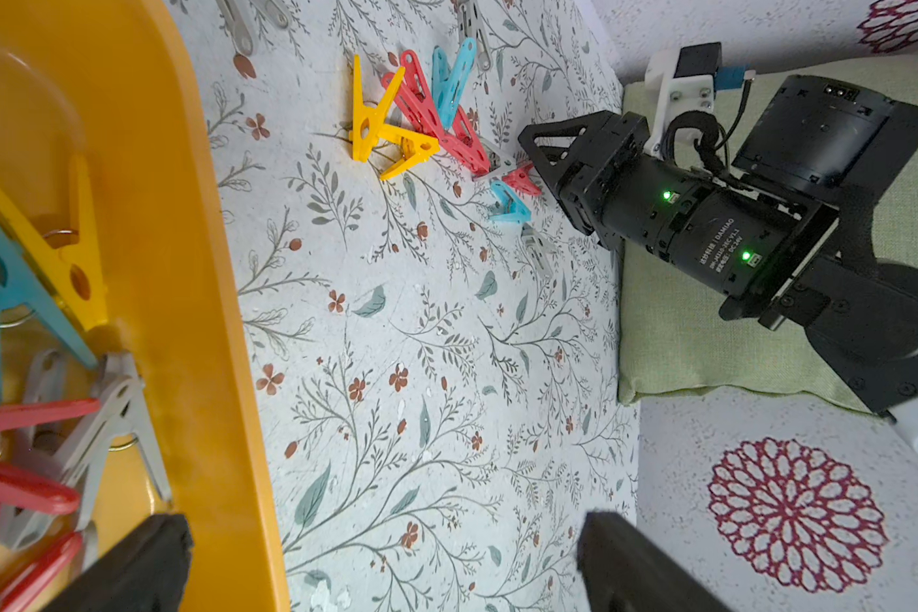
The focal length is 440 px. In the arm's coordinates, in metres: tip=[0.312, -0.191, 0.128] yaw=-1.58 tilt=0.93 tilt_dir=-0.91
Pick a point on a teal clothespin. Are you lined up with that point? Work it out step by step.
Teal clothespin: pixel (1, 282)
Going straight down, the gripper lands at: (253, 468)
Offset right in the image ≈ -0.058 m
Offset up in the image ≈ 0.054 m
Image right, in the arm's axes = (cos(yaw), sin(yaw)) = (cos(-1.58), sin(-1.58)) = (-0.009, -1.000)
Image up, in the arm's axes = (-sin(yaw), cos(yaw)) = (1.000, -0.009)
Move = offset right · image right + offset up · image up = -0.058 · (-0.009, -1.000) + 0.054 · (1.000, -0.009) = (0.055, 0.058) m
New position = tip + move = (0.312, -0.191) + (0.055, 0.058) = (0.367, -0.133) m
Length of the move = √(0.055² + 0.058²) = 0.080 m
Lined up (within 0.02 m)? 0.080 ≥ 0.02, so no
